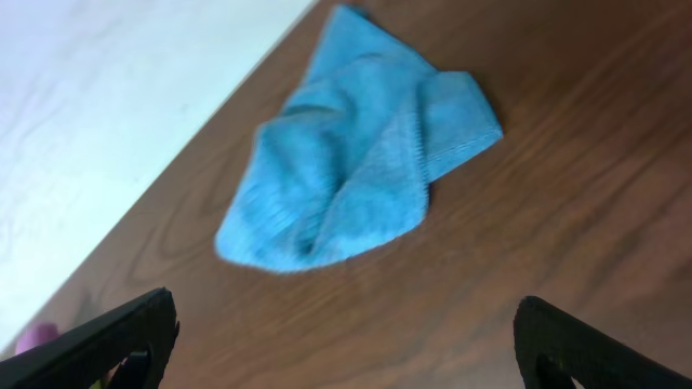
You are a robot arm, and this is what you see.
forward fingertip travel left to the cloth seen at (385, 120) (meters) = 0.203
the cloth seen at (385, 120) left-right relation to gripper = right
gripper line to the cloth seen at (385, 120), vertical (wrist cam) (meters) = up 0.008
